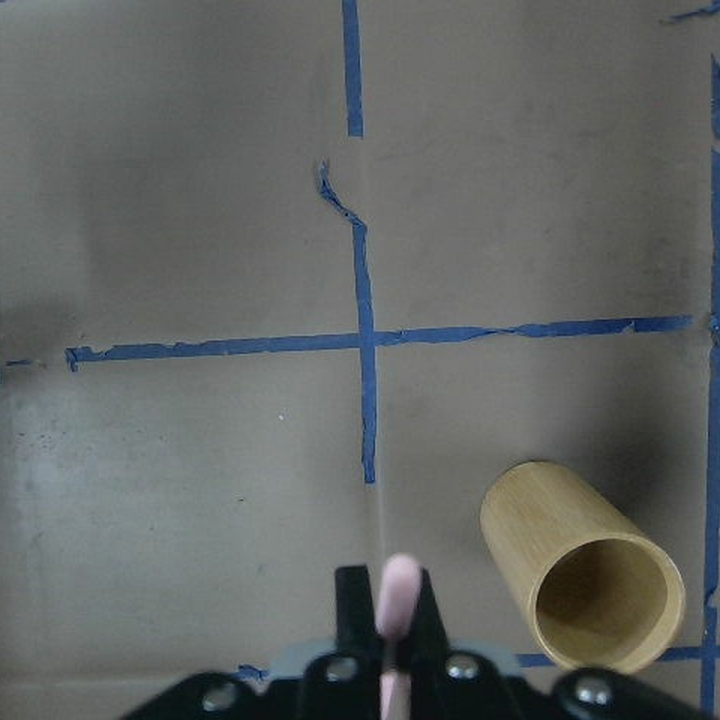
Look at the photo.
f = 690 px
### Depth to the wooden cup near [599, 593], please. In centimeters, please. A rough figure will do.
The wooden cup near [599, 593] appears at a camera distance of 43cm.

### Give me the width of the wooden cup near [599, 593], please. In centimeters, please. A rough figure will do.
The real-world width of the wooden cup near [599, 593] is close to 8cm.

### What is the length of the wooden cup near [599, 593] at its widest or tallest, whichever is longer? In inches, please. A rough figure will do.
In real life, the wooden cup near [599, 593] is about 6in long.

